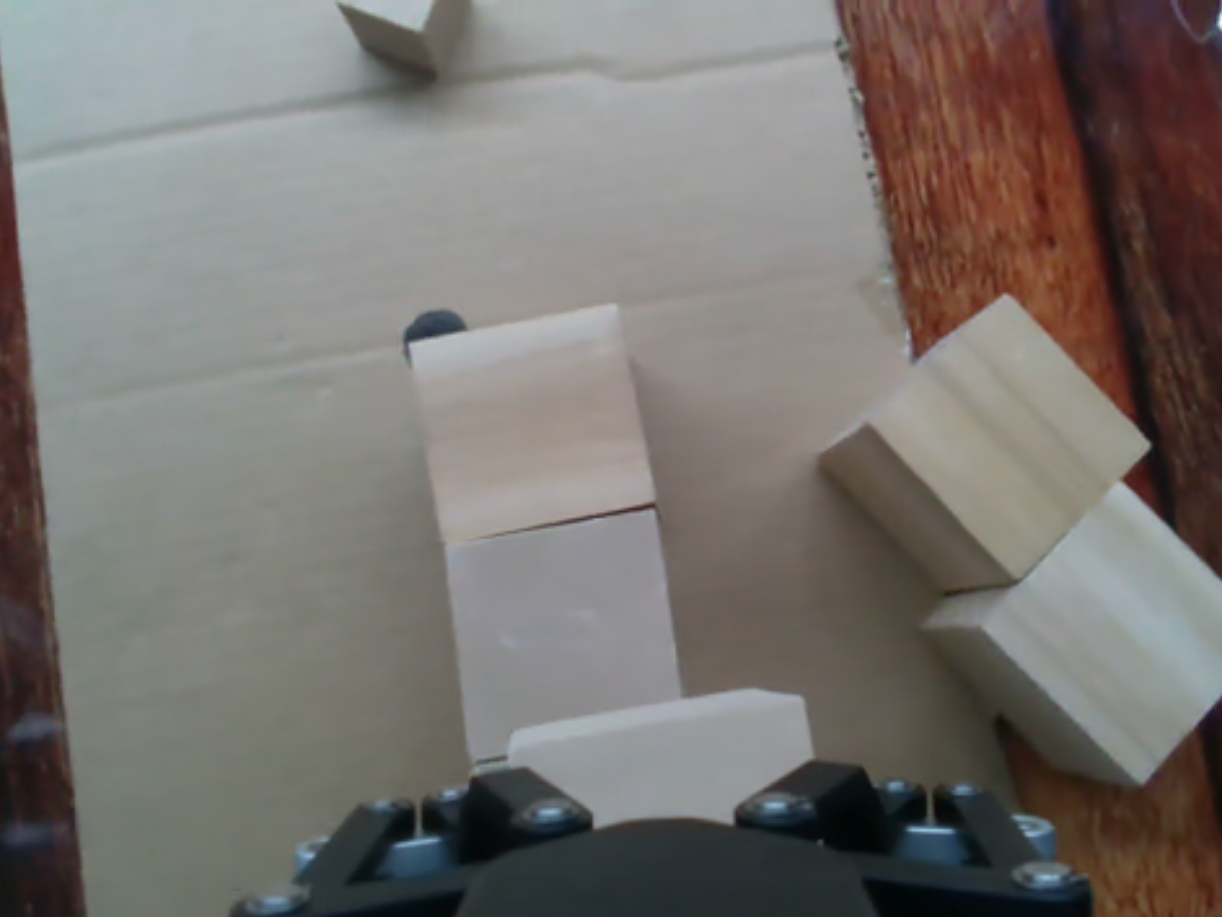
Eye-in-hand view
> What's the minimum gripper opening that fits around the small block @ (1104, 648) (mm)?
76 millimetres
> Hey, how wide's the tiny wooden cube @ (995, 449) (mm)?
76 millimetres
